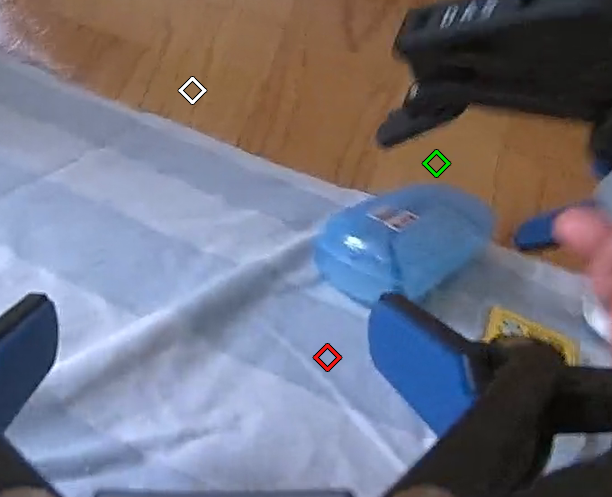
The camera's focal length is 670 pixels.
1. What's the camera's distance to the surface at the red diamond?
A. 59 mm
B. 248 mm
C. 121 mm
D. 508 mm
B
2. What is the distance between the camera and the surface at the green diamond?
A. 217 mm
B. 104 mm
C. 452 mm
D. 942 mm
C
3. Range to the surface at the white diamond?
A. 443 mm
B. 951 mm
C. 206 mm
A
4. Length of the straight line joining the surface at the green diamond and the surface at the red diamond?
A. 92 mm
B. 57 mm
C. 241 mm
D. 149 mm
C
